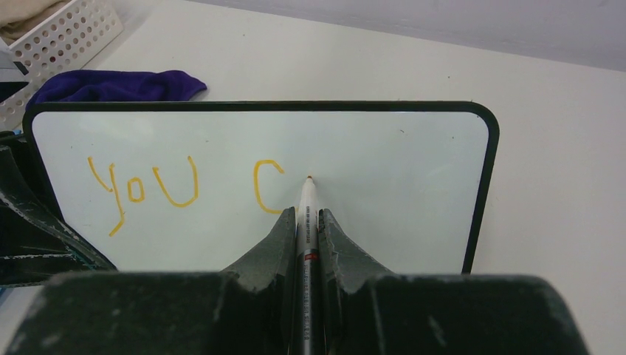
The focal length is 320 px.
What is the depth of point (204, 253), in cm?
22.5
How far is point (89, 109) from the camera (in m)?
0.20
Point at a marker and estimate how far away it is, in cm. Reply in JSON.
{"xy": [308, 214], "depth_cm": 13.4}
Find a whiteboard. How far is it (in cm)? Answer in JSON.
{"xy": [384, 141], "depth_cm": 18.6}
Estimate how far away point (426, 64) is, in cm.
48.6
